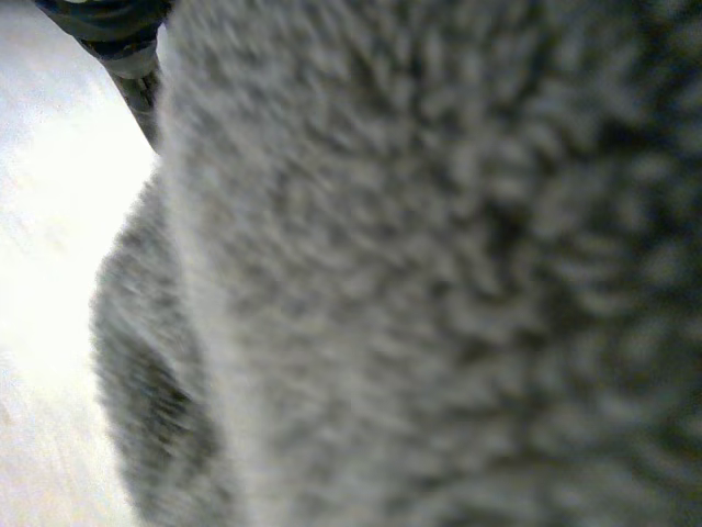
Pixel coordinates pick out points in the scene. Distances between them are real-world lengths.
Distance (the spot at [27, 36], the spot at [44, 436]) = 33.7 inches.
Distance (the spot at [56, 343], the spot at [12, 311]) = 3.3 inches.
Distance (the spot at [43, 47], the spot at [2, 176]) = 15.0 inches.
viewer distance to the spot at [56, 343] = 23.3 inches.
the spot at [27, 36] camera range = 35.9 inches.
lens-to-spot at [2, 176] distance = 27.6 inches.
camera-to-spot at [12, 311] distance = 23.7 inches.
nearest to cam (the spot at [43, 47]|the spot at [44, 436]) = The spot at [44, 436].
